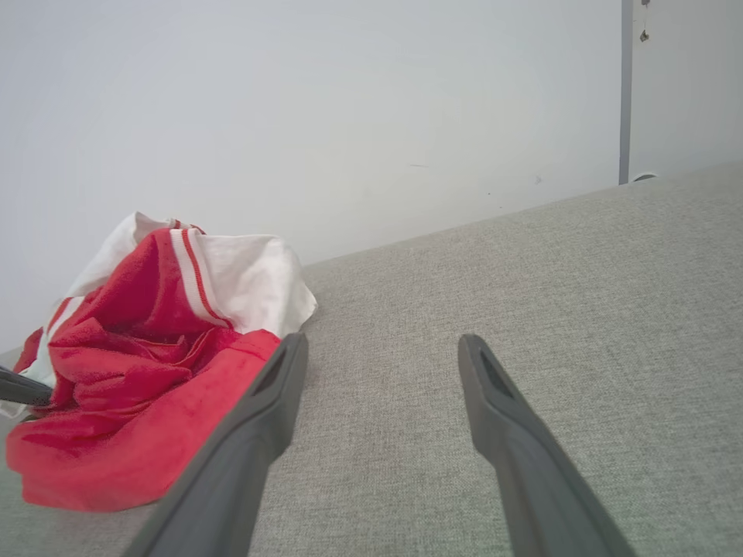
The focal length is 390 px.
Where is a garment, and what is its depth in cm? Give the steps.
Position in the image: (138, 370)
Opposite edges: (26, 500), (243, 236)
Size in pixels = √((243 - 26)² + (500 - 236)²) = 342 px
Actual size ≈ 18.7 cm
Depth = focal length × actual size / size in pixels = 390 × 18.7 / 342 = 21.3 cm
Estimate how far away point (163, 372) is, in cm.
21.6
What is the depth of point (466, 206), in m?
0.529
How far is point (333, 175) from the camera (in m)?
0.517
